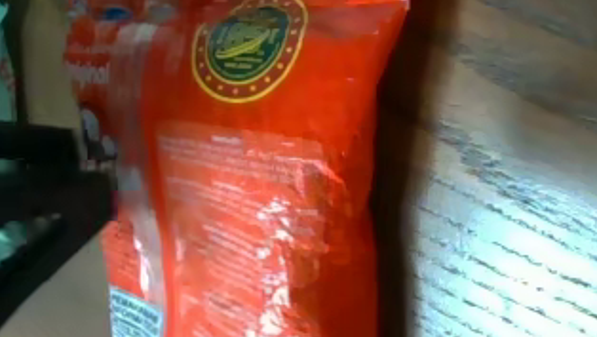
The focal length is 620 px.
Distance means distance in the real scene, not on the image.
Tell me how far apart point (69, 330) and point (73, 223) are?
0.142m

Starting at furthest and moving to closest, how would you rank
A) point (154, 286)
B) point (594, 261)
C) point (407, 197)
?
point (154, 286)
point (407, 197)
point (594, 261)

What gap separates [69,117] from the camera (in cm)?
24.2

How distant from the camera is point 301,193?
12.9 cm

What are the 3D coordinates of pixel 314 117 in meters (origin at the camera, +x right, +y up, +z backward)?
(0.003, 0.010, -0.126)

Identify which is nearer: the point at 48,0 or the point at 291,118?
the point at 291,118

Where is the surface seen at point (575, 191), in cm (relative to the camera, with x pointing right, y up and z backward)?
(5.5, -0.5, -11.9)

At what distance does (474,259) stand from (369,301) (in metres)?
0.026

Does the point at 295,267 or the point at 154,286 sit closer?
the point at 295,267

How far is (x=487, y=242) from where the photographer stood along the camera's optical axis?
0.134 metres

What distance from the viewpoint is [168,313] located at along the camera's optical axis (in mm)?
164

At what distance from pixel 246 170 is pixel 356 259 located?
3.1 cm

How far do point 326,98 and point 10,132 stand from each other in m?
0.097

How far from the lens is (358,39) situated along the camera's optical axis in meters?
0.125

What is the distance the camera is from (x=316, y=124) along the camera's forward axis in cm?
12.6

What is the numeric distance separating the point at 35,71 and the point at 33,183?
11.5 cm

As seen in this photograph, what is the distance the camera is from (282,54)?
5.13 inches

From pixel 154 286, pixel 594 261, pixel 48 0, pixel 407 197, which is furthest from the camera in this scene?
pixel 48 0

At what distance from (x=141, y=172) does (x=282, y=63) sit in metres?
0.051

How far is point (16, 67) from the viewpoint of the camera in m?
0.261

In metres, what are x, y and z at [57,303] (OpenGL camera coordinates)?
(-0.110, -0.062, -0.284)

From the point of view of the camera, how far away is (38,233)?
0.161 metres
